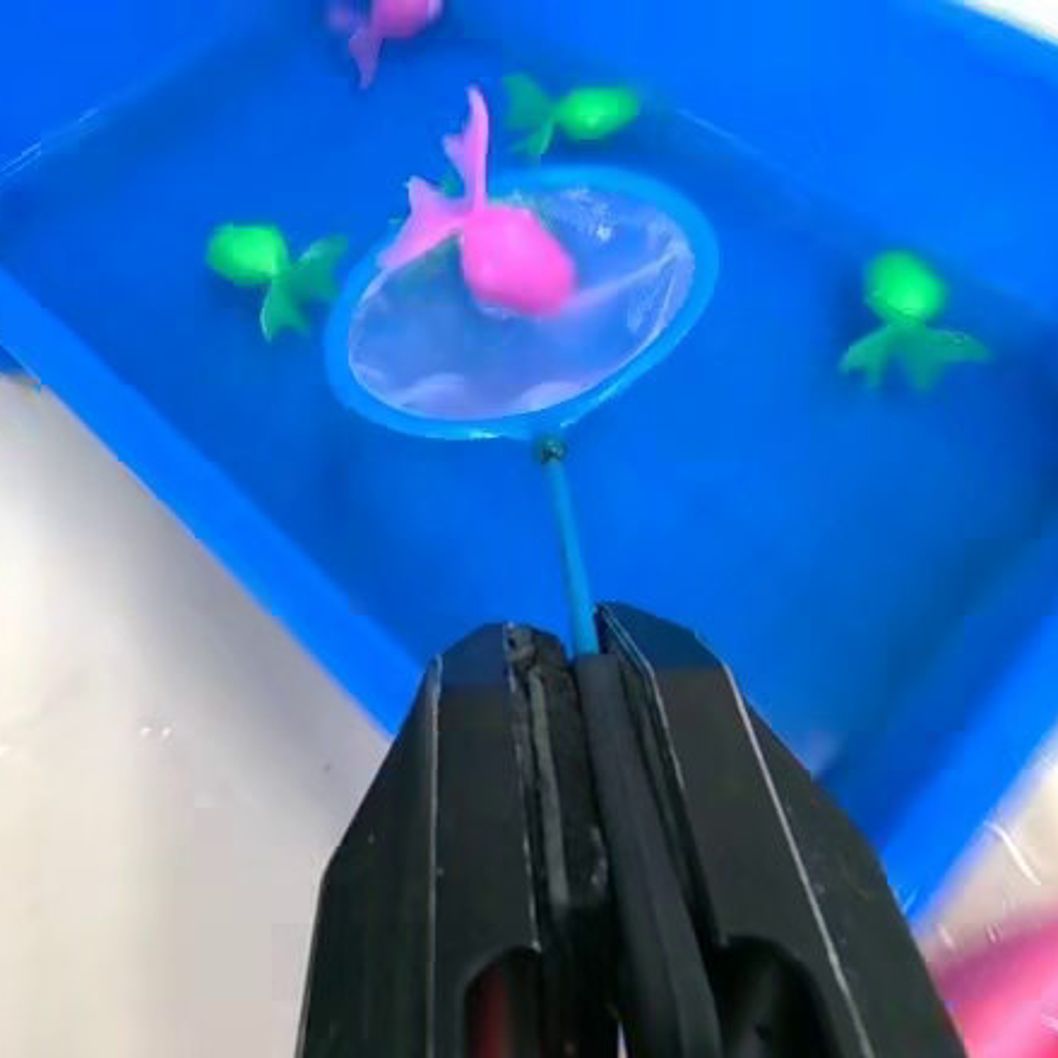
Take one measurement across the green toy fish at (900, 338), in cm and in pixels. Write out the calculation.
Real span: about 3.0 cm
Endpoints: (866, 287), (931, 385)
Span in pixels = sqrt((931 - 866)^2 + (385 - 287)^2) = 118 px
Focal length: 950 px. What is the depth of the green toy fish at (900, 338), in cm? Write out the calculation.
Distance = focal length * real span / span in pixels = 950 * 3.0 / 118 = 24.2 cm
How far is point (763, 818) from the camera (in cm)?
6.1
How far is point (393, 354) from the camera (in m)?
0.197
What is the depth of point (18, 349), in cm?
18.1
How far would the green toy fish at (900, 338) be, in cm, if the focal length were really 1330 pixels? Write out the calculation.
Distance = focal length * real span / span in pixels = 1330 * 3.0 / 118 = 33.8 cm
